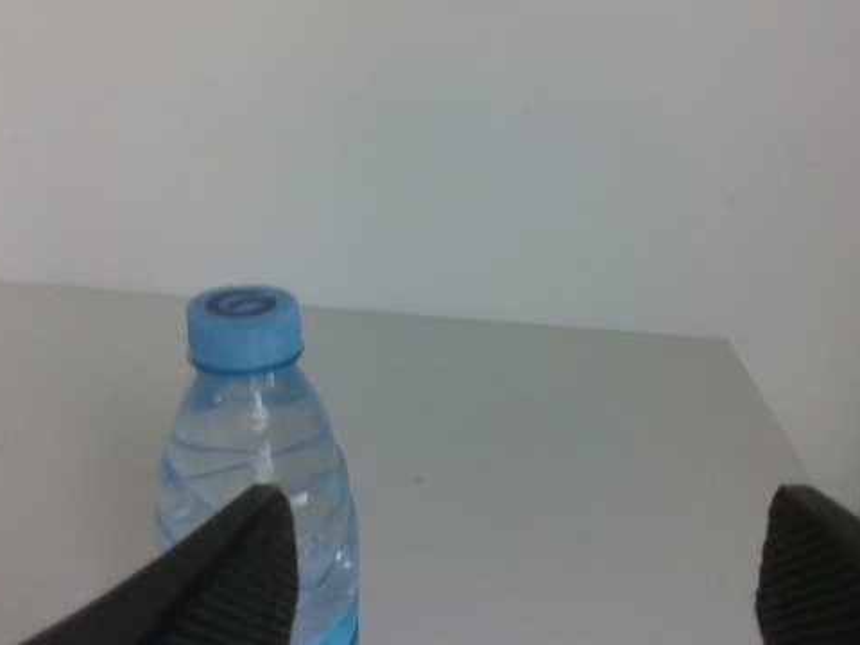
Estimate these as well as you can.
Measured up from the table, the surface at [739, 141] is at 16.0 cm.
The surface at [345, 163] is 12.0 cm above the table.
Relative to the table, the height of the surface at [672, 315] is 1.7 cm.
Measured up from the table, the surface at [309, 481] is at 11.4 cm.
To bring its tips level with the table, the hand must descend 18.2 cm.
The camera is 25.9 cm above the table.
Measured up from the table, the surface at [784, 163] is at 14.7 cm.
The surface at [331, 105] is 16.1 cm above the table.
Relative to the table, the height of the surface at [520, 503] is 0.0 cm.
